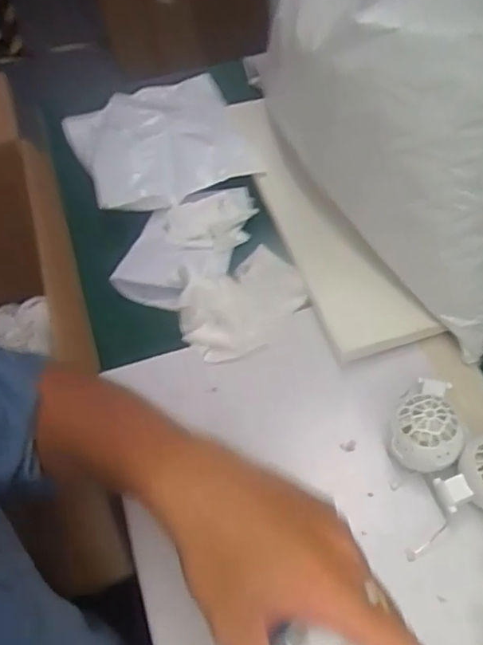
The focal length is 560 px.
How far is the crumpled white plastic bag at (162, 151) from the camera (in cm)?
67.8
